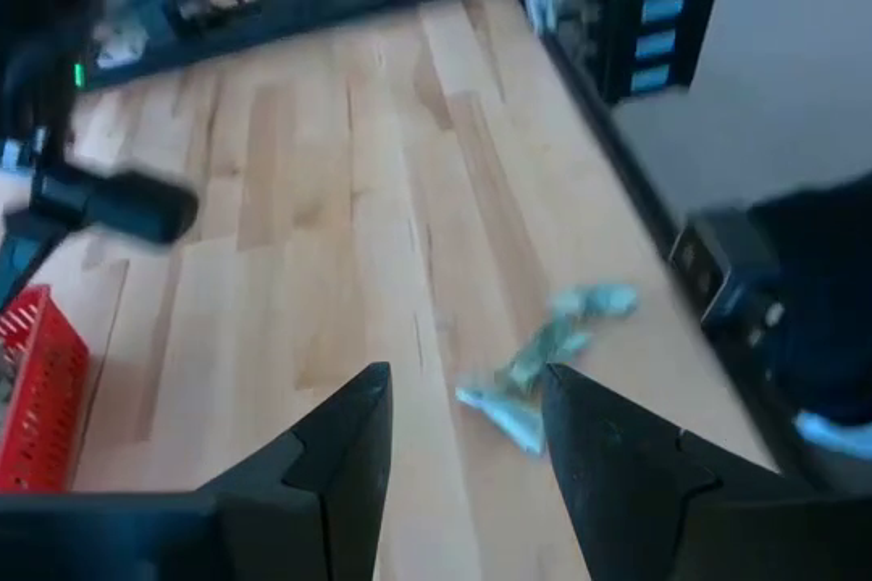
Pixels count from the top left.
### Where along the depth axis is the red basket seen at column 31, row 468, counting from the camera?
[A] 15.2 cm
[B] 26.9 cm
B

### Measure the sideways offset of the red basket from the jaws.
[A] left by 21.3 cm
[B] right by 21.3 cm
A

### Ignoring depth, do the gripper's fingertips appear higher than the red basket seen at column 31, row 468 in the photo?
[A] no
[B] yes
B

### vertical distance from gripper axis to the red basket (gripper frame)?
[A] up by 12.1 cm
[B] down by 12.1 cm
B

